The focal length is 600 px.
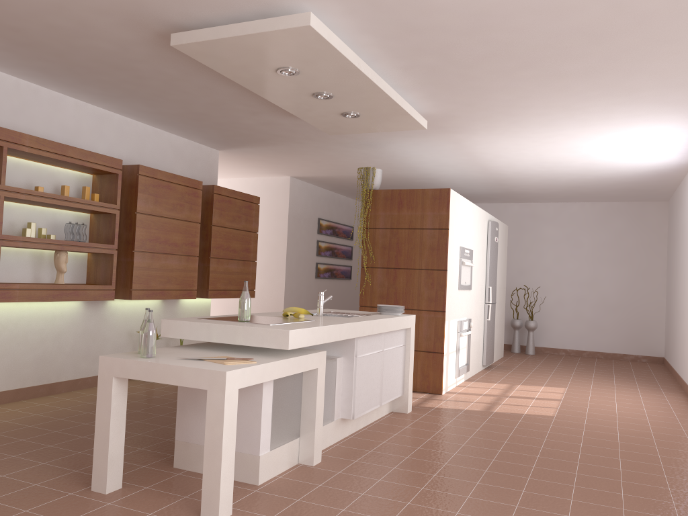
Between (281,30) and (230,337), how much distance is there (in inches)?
64.5

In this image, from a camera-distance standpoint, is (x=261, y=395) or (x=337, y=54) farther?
(x=337, y=54)

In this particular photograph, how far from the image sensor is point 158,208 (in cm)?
551

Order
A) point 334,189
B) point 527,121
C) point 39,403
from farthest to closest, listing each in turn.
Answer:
point 334,189 → point 527,121 → point 39,403

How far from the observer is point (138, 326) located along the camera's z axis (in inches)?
229

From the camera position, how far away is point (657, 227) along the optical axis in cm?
925

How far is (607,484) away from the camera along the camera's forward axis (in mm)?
3294

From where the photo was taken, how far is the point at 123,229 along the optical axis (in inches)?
209

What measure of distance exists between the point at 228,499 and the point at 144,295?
3.12 meters

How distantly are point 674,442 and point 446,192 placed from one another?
2.84 metres

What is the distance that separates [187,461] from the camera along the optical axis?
322cm

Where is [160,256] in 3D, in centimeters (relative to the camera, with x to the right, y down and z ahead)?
(-171, -2, 555)

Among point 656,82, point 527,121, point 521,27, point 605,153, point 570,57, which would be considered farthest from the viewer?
point 605,153

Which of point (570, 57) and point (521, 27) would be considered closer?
point (521, 27)

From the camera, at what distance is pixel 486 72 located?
3996mm

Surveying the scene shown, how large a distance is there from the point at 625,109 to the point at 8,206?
4.78 meters

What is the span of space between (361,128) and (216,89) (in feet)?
4.08

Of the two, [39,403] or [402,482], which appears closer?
[402,482]

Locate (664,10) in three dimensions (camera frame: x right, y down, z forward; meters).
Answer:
(1.62, -1.25, 3.01)

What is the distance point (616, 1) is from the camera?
9.65 feet

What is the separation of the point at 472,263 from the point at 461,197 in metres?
0.85

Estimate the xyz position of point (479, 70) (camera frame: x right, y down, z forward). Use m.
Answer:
(0.90, -1.25, 3.97)

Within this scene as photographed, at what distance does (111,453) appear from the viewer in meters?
2.84
